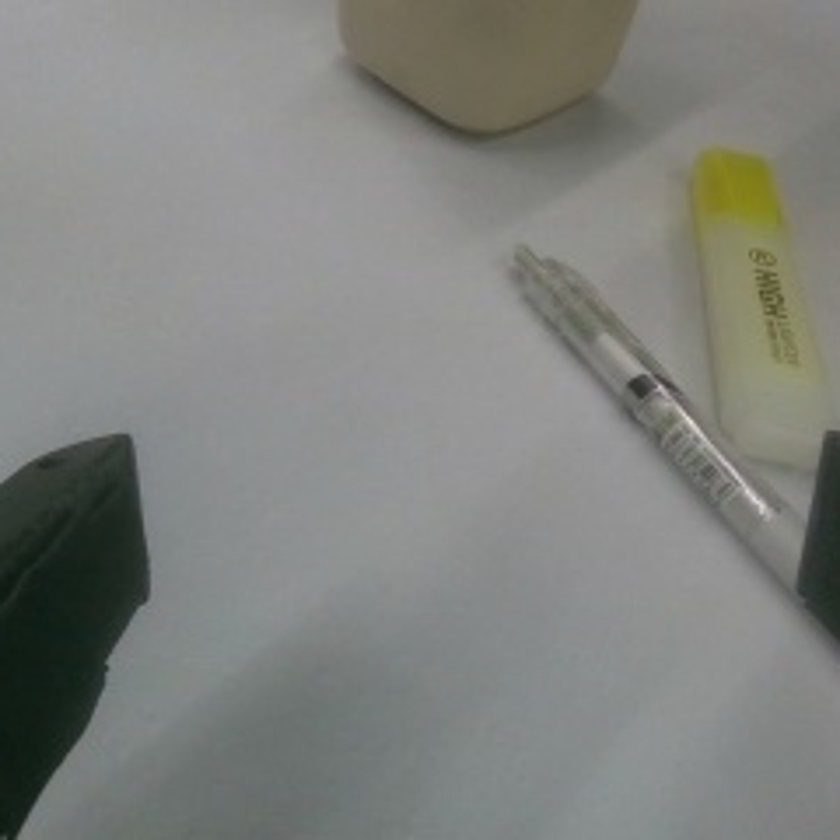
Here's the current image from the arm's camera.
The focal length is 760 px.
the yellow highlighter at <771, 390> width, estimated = 2.3 cm.
